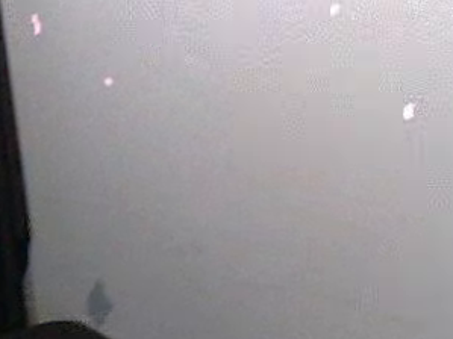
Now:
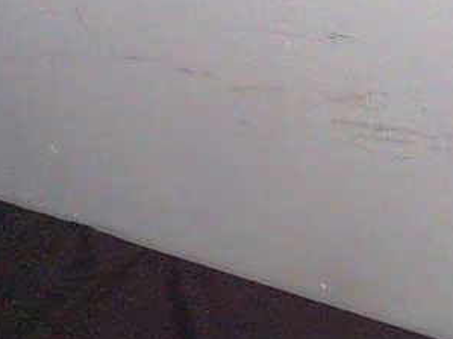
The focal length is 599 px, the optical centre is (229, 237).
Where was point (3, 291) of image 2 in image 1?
out of view
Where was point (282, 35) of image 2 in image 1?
out of view
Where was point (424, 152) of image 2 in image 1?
out of view
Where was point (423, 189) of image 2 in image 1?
out of view
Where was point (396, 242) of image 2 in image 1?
out of view
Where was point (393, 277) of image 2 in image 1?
out of view
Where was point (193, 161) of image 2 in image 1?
out of view
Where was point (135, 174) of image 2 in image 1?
out of view
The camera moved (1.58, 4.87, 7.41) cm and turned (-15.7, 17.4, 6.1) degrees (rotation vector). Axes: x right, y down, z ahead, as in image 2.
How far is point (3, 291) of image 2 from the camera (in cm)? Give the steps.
In image 1: out of view, so can't triangulate
Depth by eye: about 50.6 cm
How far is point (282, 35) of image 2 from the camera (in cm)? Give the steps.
In image 1: out of view, so can't triangulate
Depth by eye: about 42.9 cm
